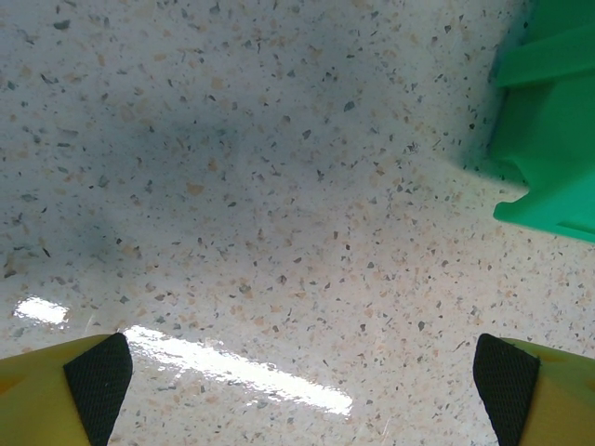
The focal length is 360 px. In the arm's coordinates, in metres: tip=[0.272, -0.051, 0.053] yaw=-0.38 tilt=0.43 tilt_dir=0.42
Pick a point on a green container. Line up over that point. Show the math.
Green container: at (544, 135)
Where the gripper would land: (267, 296)
Offset right in the picture: about 0.090 m
Offset up in the picture: about 0.058 m
Picture right, in the arm's axes = (cos(yaw), sin(yaw)) = (cos(-0.38), sin(-0.38)) = (0.929, -0.371)
Picture up, in the arm's axes = (-sin(yaw), cos(yaw)) = (0.371, 0.929)
Move = offset right * picture right + offset up * picture up = 0.090 * (0.929, -0.371) + 0.058 * (0.371, 0.929) = (0.105, 0.020) m
Target = tip + move = (0.272, -0.051) + (0.105, 0.020) = (0.377, -0.031) m
Distance to move = sqrt(0.105^2 + 0.020^2) = 0.107 m
Lined up already (within 0.02 m)? 0.107 >= 0.02, so no
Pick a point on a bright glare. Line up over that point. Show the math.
Bright glare: at (33, 307)
Where the gripper would land: (267, 296)
Offset right in the picture: about -0.075 m
Offset up in the picture: about 0.004 m
Picture right, in the arm's axes = (cos(yaw), sin(yaw)) = (cos(-0.38), sin(-0.38)) = (0.929, -0.371)
Picture up, in the arm's axes = (-sin(yaw), cos(yaw)) = (0.371, 0.929)
Move = offset right * picture right + offset up * picture up = -0.075 * (0.929, -0.371) + 0.004 * (0.371, 0.929) = (-0.068, 0.032) m
Target = tip + move = (0.272, -0.051) + (-0.068, 0.032) = (0.204, -0.019) m
Distance to move = sqrt((-0.068)^2 + 0.032^2) = 0.075 m
Lined up already (within 0.02 m)? 0.075 >= 0.02, so no
